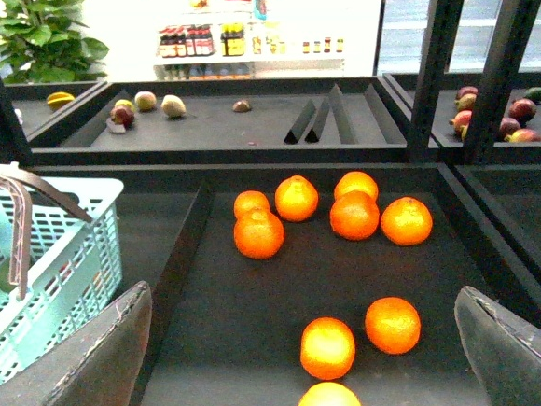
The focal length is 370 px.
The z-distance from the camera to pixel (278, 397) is 19.0 inches.
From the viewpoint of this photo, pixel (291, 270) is 27.3 inches away.
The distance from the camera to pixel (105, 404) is 3.0 inches.
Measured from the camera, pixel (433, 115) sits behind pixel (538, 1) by 6.8 inches.
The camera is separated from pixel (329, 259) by 28.1 inches.
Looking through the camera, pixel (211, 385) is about 19.8 inches away.
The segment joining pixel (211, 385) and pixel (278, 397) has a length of 3.7 inches.
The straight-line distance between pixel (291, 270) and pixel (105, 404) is 24.7 inches.
